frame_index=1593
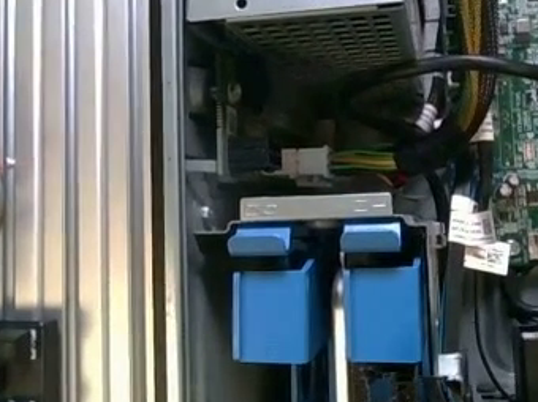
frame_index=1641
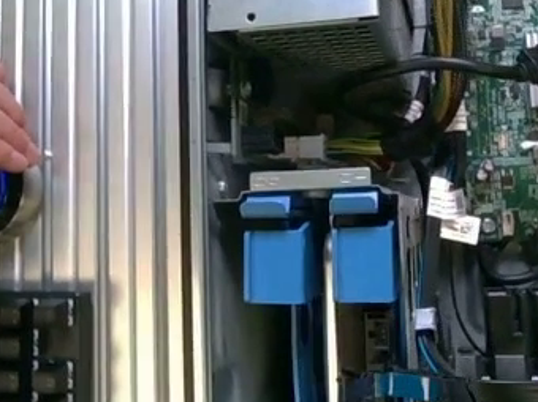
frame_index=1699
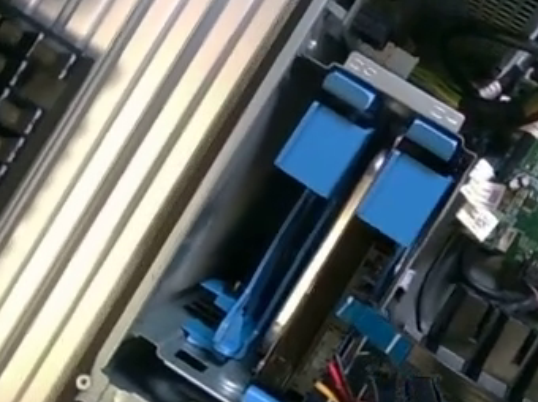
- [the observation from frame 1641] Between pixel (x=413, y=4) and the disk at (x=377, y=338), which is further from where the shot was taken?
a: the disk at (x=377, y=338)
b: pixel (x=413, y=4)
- b: pixel (x=413, y=4)
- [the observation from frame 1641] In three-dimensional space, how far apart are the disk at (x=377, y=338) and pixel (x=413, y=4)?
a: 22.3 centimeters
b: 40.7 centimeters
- a: 22.3 centimeters
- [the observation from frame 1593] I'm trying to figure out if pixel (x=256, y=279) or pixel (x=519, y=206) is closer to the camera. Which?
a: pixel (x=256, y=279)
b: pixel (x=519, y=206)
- a: pixel (x=256, y=279)
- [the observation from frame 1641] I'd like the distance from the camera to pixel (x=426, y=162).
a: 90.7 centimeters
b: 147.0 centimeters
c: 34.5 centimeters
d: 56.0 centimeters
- c: 34.5 centimeters
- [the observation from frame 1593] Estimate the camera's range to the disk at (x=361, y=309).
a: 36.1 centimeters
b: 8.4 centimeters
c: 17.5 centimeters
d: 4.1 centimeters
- c: 17.5 centimeters
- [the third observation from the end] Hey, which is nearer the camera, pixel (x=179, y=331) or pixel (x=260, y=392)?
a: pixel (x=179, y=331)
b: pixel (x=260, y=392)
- a: pixel (x=179, y=331)
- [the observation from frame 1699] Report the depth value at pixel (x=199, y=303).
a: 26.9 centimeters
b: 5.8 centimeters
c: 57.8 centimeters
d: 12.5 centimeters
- a: 26.9 centimeters
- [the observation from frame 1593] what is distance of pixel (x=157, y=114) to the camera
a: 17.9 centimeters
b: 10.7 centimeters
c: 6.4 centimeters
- a: 17.9 centimeters
